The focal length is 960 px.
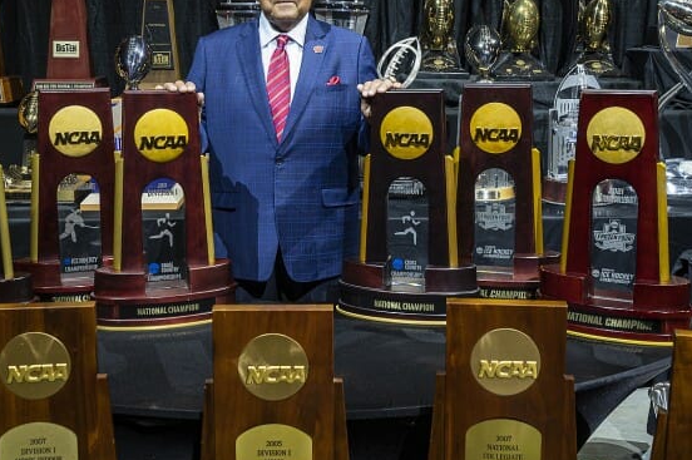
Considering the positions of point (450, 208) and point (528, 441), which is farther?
point (450, 208)

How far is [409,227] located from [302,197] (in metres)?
0.31

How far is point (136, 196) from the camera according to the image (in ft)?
5.13

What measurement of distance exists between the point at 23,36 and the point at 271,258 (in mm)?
2617

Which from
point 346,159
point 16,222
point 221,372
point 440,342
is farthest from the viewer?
point 16,222

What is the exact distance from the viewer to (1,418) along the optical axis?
44.3 inches

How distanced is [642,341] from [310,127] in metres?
0.78

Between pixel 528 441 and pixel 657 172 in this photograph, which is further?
pixel 657 172

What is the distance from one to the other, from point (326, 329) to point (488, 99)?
2.17ft

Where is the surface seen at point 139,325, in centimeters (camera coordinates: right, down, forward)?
(-33, 15, 156)

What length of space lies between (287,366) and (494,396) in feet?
0.81

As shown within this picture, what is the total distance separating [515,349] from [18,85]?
126 inches

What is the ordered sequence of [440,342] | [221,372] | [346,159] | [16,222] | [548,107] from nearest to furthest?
[221,372] < [440,342] < [346,159] < [16,222] < [548,107]

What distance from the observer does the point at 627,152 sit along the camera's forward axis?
5.13ft

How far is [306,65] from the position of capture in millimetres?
1963

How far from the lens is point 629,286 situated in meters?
1.62

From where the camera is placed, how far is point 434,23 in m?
3.74

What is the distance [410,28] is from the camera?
13.7ft

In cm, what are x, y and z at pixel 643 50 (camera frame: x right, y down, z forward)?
(121, -73, 387)

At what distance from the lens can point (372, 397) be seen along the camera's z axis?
1.32 m

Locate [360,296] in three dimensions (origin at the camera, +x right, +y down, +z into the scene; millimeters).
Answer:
(24, 113, 1643)

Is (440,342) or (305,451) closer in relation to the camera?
(305,451)

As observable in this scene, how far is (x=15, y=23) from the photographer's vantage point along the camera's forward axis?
4.08m
